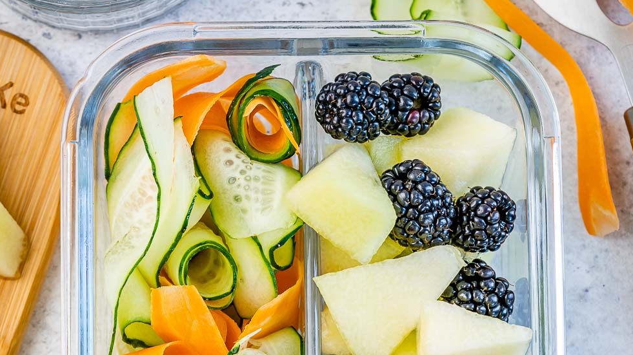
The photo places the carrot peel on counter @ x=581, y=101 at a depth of 442 millimetres.
